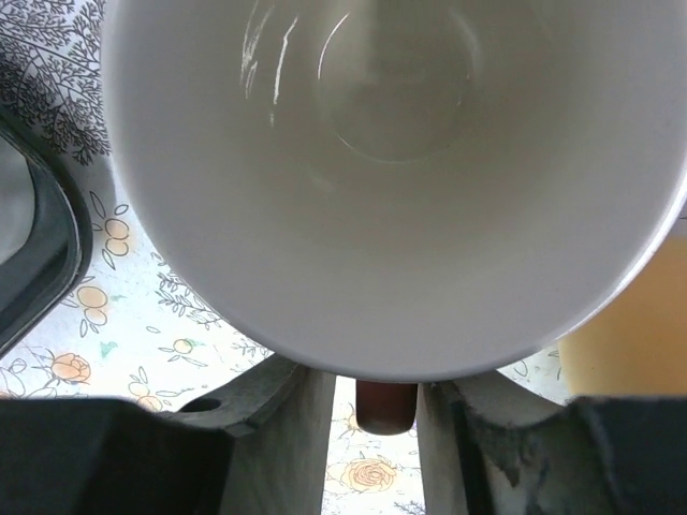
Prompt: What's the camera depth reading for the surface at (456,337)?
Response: 81 millimeters.

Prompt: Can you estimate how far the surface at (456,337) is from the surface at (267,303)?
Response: 34 millimeters.

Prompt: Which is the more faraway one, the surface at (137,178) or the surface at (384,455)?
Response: The surface at (384,455).

